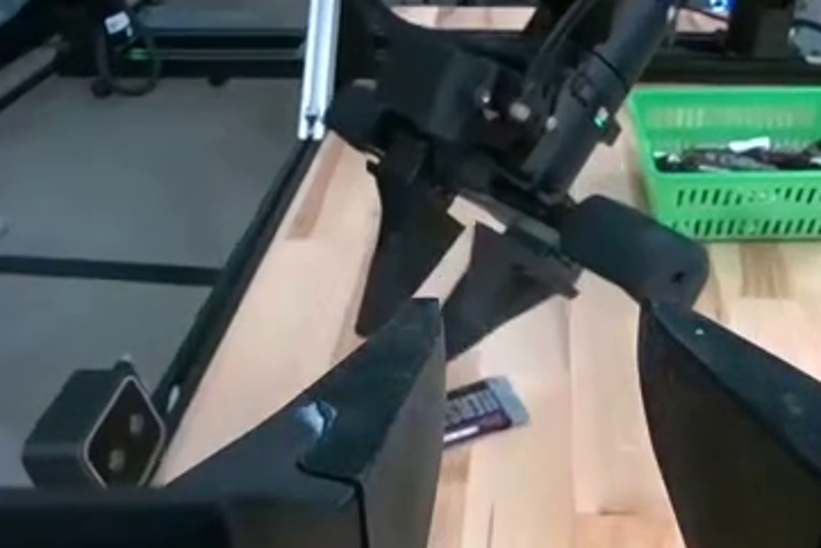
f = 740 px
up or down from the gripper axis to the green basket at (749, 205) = down
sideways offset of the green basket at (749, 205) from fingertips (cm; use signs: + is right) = +14.3
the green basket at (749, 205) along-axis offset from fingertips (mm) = 315
